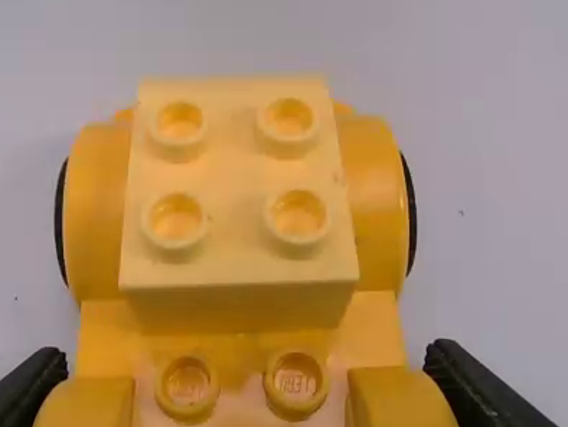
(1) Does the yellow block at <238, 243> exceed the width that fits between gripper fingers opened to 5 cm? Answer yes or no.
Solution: No
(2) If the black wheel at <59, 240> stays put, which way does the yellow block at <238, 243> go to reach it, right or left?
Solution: Left
